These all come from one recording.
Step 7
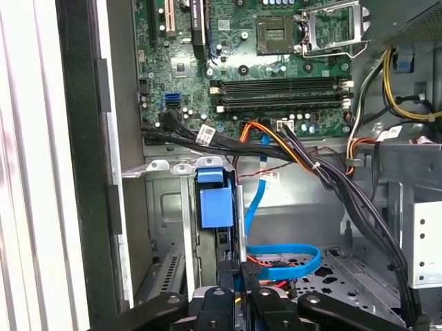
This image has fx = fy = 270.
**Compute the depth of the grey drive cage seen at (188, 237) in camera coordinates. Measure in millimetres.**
Close to 188 mm.

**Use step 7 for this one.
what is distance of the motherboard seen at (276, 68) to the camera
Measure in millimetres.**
Somewhere near 311 mm.

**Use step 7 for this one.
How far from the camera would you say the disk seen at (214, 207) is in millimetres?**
It's about 184 mm away.

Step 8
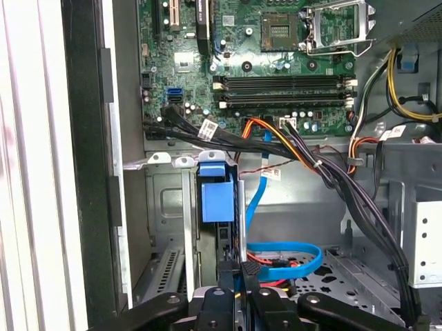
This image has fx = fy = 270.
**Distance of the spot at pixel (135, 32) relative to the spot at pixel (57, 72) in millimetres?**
It's about 171 mm.

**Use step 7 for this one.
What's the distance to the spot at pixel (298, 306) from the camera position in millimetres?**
The spot at pixel (298, 306) sits about 108 mm away.

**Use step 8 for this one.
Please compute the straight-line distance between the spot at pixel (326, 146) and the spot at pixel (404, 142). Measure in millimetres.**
Around 89 mm, point to point.

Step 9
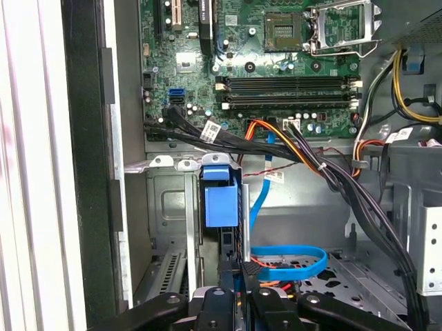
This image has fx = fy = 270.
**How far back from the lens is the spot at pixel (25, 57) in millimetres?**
318 mm or so.

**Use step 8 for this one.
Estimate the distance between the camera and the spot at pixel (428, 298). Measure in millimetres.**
Looks like 212 mm.

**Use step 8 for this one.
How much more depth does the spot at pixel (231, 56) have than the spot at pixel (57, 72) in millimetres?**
Around 155 mm, I think.

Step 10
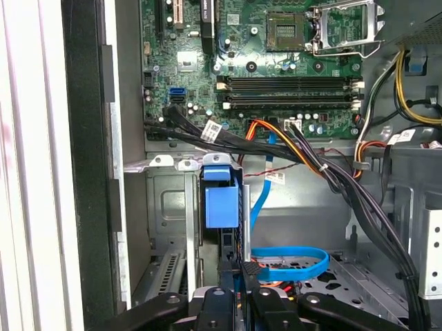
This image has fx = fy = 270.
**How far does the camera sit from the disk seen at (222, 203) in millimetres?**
Estimated at 175 mm.

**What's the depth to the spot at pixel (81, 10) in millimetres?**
The camera is 146 mm from the spot at pixel (81, 10).

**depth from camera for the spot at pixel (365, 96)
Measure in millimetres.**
Maybe 318 mm.

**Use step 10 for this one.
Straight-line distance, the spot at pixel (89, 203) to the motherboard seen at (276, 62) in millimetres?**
About 247 mm.

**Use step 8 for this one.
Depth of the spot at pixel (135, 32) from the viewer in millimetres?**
Its depth is about 299 mm.

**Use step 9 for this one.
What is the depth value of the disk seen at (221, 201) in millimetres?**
Around 177 mm.

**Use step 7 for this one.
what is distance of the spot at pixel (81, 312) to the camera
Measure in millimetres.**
I'd estimate 175 mm.

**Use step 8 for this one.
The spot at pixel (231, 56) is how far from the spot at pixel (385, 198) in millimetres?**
About 256 mm apart.

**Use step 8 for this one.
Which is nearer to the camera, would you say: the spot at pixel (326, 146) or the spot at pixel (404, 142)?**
The closer one is the spot at pixel (404, 142).

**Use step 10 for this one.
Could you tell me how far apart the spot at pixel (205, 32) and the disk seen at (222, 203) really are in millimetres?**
About 153 mm apart.

